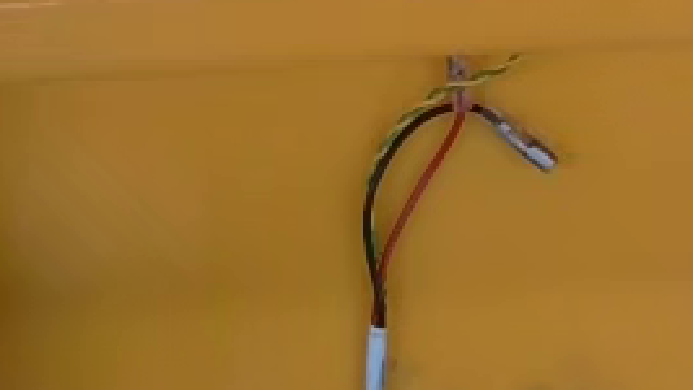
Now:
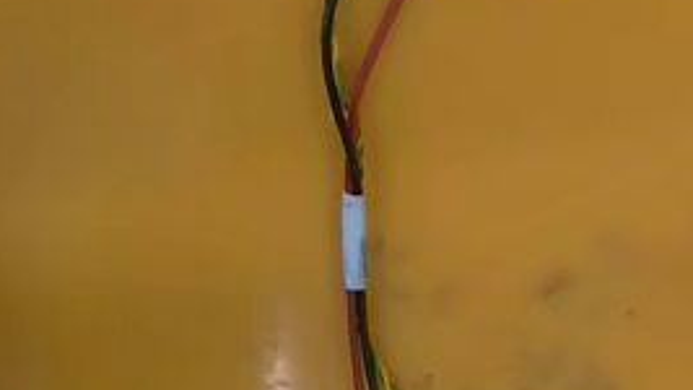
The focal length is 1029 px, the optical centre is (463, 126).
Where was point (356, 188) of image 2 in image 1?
[381, 321]
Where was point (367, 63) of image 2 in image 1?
[395, 230]
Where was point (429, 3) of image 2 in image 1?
[446, 188]
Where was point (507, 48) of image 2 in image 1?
[504, 222]
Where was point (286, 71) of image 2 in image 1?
[331, 233]
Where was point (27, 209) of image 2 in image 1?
[108, 329]
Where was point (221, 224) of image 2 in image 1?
[268, 346]
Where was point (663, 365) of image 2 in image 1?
out of view
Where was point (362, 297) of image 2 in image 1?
out of view
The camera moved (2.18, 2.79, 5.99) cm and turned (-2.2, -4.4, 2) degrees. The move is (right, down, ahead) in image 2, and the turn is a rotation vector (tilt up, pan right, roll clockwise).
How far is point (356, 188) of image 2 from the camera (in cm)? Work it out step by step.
In image 1: (381, 321)
Lens distortion: small
Corrected for the turn = (381, 321) rotated by (2.2, 4.4, -2) degrees = (467, 281)
Shift in x = 467 − 356 = 111 px
Pixels from centre = 467 − 463 = 4 px
Depth = (focal length × move right − pixels from centre × move ahead) ÷ shift = (1029 × 2.18 − 4 × 5.99) ÷ 111 = (2243.22 − 23.96) ÷ 111 = 2219.26 ÷ 111 = 20.0 cm
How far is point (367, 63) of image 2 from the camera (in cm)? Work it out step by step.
In image 1: (395, 230)
Lens distortion: small
Corrected for the turn = (395, 230) rotated by (2.2, 4.4, -2) degrees = (477, 191)
Shift in y = 191 − 63 = 128 px
Pixels from centre = 191 − 126 = 65 px
Depth = (focal length × move down − pixels from centre × move ahead) ÷ shift = (1029 × 2.79 − 65 × 5.99) ÷ 128 = (2870.91 − 389.35) ÷ 128 = 2481.56 ÷ 128 = 19.4 cm
